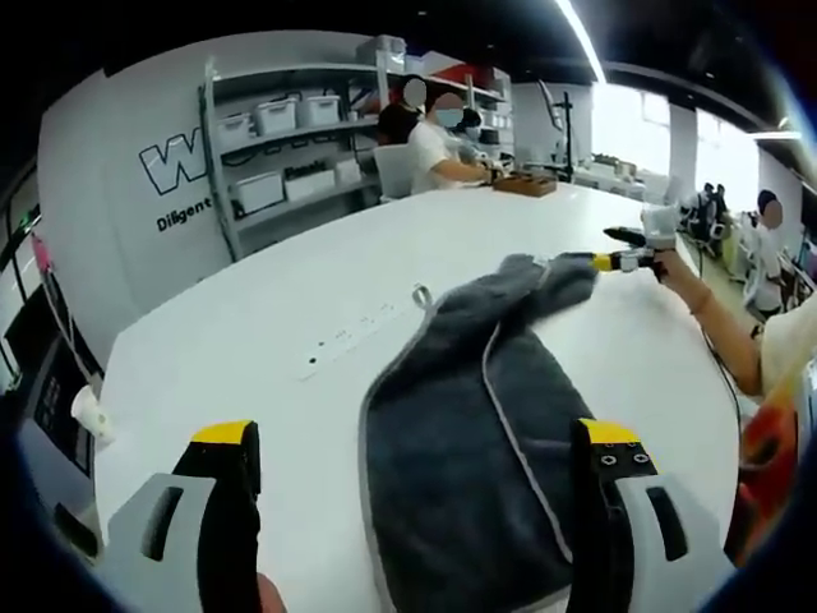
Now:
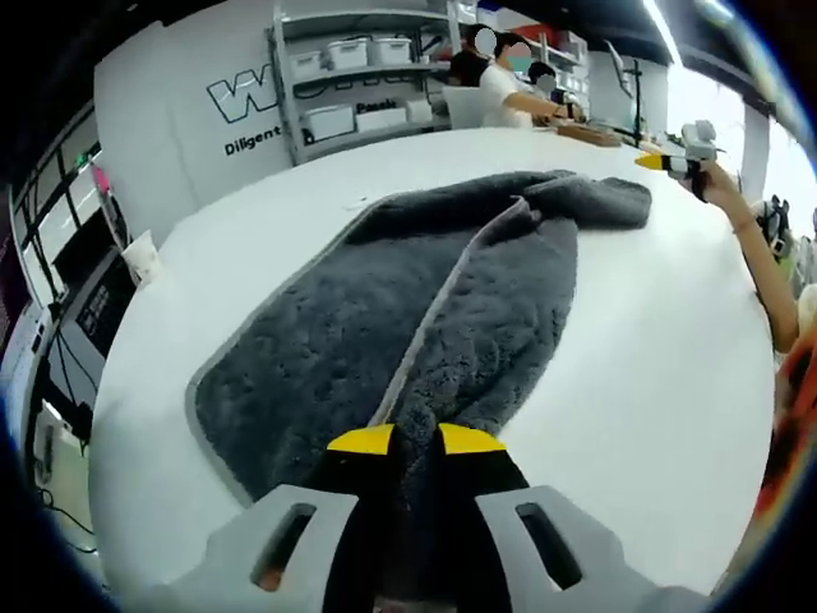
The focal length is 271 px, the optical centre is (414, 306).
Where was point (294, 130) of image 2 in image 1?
[224, 203]
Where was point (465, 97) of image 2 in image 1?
[394, 158]
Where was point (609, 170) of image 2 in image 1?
[559, 242]
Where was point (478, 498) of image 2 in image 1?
on the gripper
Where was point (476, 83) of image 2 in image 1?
[405, 140]
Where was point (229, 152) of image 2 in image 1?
[161, 228]
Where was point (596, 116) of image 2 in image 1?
[521, 148]
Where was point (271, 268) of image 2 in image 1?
hidden
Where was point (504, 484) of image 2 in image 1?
on the gripper
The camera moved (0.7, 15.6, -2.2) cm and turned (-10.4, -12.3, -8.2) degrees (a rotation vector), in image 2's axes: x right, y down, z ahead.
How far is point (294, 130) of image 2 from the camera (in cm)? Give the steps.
Match in image 1: (224, 203)
Lens distortion: too large to triangulate
Depth ≈ 150.7 cm
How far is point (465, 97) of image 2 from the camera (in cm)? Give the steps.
Match in image 1: (394, 158)
Lens distortion: too large to triangulate
Depth ≈ 132.3 cm
